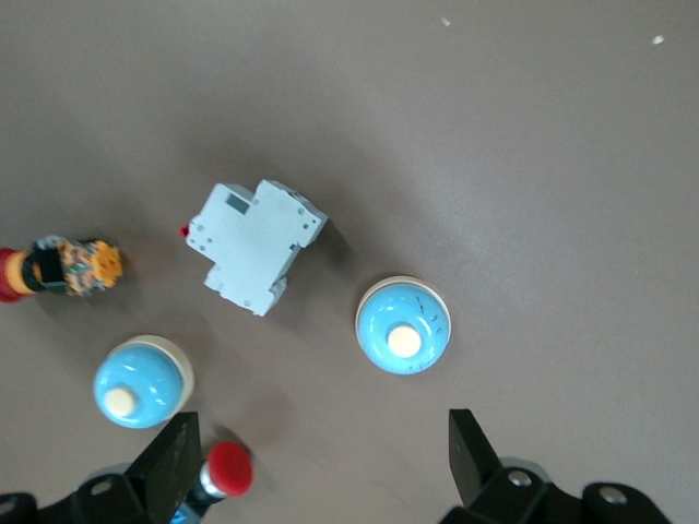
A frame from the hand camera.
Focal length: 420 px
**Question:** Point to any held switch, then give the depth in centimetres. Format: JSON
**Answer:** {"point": null, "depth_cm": null}

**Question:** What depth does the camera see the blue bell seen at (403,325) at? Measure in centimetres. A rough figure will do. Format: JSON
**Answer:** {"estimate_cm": 25}

